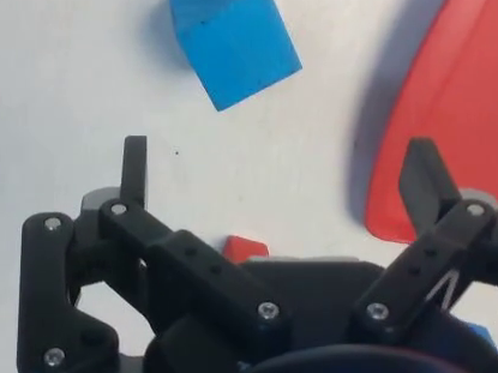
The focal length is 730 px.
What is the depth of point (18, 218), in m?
0.485
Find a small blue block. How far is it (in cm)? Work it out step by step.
Pixel: (232, 34)
Endpoints: (186, 54), (276, 9)
Size in the image = √((276 - 186)² + (54 - 9)²) = 101 px
Actual size ≈ 4.8 cm
Distance = focal length × actual size / size in the image = 730 × 4.8 / 101 = 34.7 cm
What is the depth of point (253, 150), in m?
0.462
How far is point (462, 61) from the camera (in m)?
0.429
